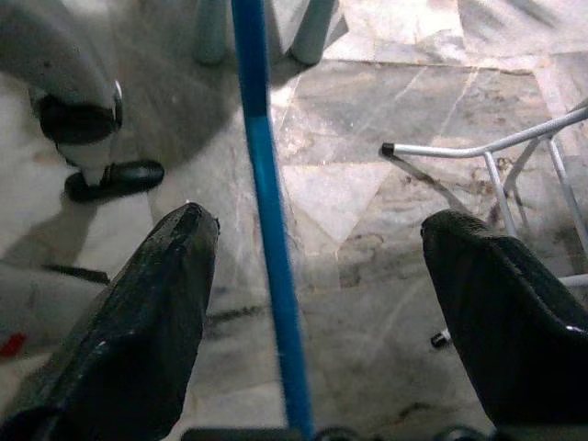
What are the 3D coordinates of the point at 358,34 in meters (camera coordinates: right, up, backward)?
(0.178, 0.495, -1.012)

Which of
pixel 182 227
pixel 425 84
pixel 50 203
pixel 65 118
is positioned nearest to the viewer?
pixel 182 227

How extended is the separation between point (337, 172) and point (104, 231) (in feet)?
1.706

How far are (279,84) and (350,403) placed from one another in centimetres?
74.6

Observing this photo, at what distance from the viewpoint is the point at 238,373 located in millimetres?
741

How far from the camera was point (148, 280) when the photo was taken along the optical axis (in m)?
0.064

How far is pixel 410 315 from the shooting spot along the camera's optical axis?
2.810ft

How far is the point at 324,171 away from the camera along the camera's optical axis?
88.1cm

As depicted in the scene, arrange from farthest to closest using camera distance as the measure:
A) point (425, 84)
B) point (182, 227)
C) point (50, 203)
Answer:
point (425, 84) > point (50, 203) > point (182, 227)

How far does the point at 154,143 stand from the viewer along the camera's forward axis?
799 millimetres

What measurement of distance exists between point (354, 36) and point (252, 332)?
80.2cm

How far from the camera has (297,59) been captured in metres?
0.939

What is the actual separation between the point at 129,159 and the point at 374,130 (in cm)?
58.2

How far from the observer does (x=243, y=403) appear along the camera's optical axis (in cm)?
73.2

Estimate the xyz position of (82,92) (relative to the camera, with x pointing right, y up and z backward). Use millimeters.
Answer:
(-237, 140, -418)

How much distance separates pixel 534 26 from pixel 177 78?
44.94 inches

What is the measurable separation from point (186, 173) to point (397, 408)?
683 millimetres

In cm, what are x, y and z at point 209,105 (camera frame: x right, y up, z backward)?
(-19.1, 25.5, -85.5)

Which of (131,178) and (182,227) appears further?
(131,178)

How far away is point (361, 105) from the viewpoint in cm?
95.5

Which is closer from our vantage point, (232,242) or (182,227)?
(182,227)

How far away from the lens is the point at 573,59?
1.212 m
